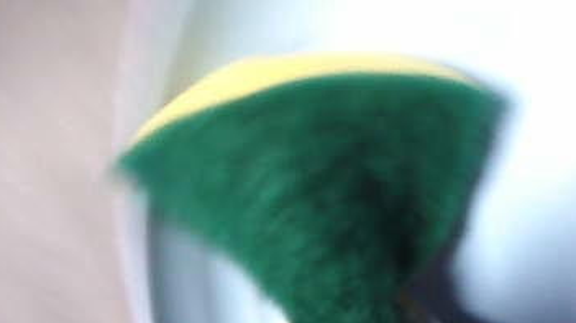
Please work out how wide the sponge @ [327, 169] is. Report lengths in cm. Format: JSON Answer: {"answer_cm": 6}
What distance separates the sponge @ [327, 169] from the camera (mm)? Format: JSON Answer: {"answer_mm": 131}
